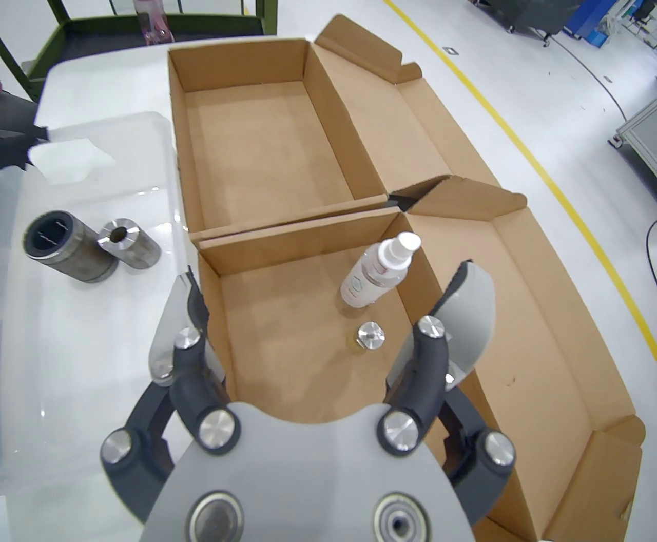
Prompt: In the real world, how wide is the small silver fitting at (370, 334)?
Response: 2.6 centimetres

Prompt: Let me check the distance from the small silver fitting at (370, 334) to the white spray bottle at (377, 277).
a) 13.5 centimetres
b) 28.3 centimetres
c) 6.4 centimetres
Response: c

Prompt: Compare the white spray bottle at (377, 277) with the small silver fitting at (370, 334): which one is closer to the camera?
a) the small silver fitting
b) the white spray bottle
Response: b

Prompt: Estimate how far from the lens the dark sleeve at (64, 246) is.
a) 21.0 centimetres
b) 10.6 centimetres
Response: a

